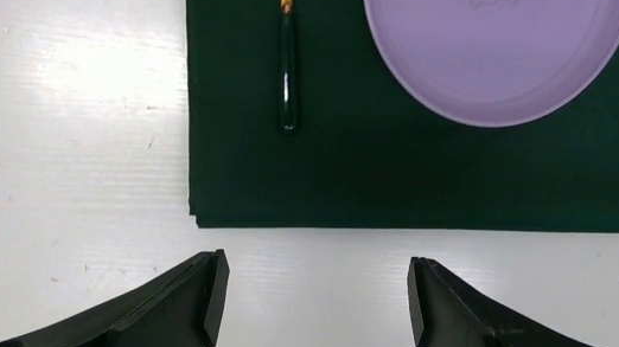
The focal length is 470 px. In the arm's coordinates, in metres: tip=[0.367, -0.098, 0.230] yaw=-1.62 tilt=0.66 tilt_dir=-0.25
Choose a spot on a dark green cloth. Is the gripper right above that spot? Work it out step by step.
Dark green cloth: at (374, 161)
Spot straight below the gripper: (283, 171)
Gap right in the image ≈ 0.069 m
Gap up in the image ≈ 0.006 m
Image right, in the arm's axes = (cos(yaw), sin(yaw)) = (cos(-1.62), sin(-1.62)) = (-0.049, -0.999)
Image up, in the arm's axes = (-sin(yaw), cos(yaw)) = (0.999, -0.049)
Move = gap right * image right + gap up * image up = 0.069 * (-0.049, -0.999) + 0.006 * (0.999, -0.049) = (0.003, -0.069) m
Goal = tip + move = (0.367, -0.098) + (0.003, -0.069) = (0.370, -0.167) m
Distance to move = sqrt(0.003^2 + (-0.069)^2) = 0.069 m
Lined up (within 0.02 m)? 0.069 >= 0.02, so no
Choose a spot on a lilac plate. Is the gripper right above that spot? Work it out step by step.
Lilac plate: at (495, 20)
Spot straight below the gripper: (283, 171)
Gap right in the image ≈ 0.157 m
Gap up in the image ≈ 0.111 m
Image right, in the arm's axes = (cos(yaw), sin(yaw)) = (cos(-1.62), sin(-1.62)) = (-0.049, -0.999)
Image up, in the arm's axes = (-sin(yaw), cos(yaw)) = (0.999, -0.049)
Move = gap right * image right + gap up * image up = 0.157 * (-0.049, -0.999) + 0.111 * (0.999, -0.049) = (0.103, -0.162) m
Goal = tip + move = (0.367, -0.098) + (0.103, -0.162) = (0.470, -0.260) m
Distance to move = sqrt(0.103^2 + (-0.162)^2) = 0.192 m
Lined up (within 0.02 m)? 0.192 >= 0.02, so no
